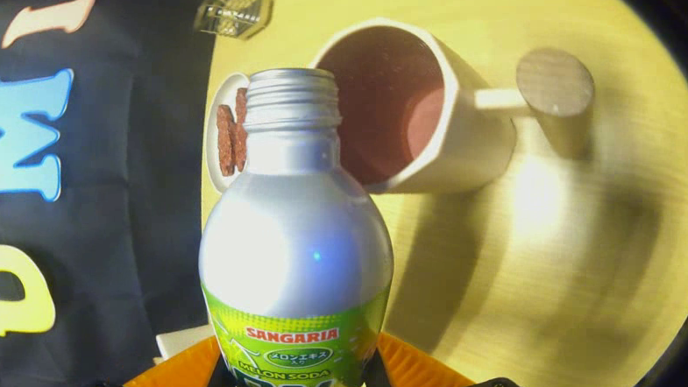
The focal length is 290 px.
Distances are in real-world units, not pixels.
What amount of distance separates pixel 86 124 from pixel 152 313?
550mm

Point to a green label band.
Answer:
[294,359]

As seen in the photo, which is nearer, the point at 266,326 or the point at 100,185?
the point at 266,326

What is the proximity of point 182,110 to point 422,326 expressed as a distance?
0.68m

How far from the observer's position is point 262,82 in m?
0.08

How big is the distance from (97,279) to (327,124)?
2.289 ft

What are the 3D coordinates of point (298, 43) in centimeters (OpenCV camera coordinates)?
(-5.0, -22.9, 32.7)

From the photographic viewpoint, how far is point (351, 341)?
8.2 centimetres

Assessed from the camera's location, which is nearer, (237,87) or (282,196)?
(282,196)

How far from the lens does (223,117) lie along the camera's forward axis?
0.44 m

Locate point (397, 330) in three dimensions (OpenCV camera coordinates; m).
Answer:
(0.052, 0.137, 0.225)

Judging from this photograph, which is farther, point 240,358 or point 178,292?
point 178,292

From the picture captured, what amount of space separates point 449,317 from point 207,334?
45.6cm

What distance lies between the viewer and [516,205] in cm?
17.5

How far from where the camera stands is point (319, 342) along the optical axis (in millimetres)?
74

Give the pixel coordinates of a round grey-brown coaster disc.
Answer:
(555, 82)

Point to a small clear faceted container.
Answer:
(231,14)

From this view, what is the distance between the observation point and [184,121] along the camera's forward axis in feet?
1.93

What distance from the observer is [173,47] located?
54.0 cm

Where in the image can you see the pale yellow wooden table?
(546, 270)

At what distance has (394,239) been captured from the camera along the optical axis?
234 mm
